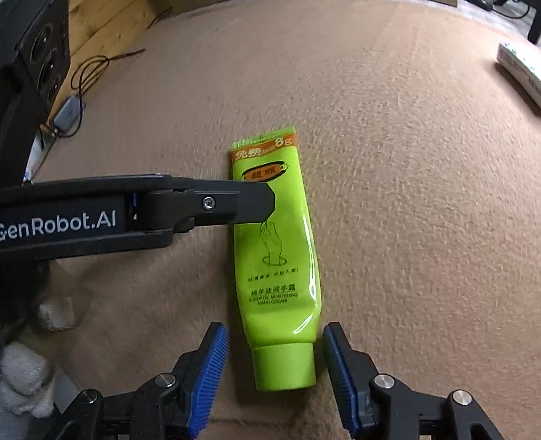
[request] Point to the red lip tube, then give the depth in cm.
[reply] Not in frame.
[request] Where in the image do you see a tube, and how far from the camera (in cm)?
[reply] (x=275, y=237), 13.1 centimeters
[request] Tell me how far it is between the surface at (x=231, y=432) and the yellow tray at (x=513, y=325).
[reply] No yellow tray visible.
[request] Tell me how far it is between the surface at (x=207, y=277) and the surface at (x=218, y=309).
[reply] 2.1 centimeters.
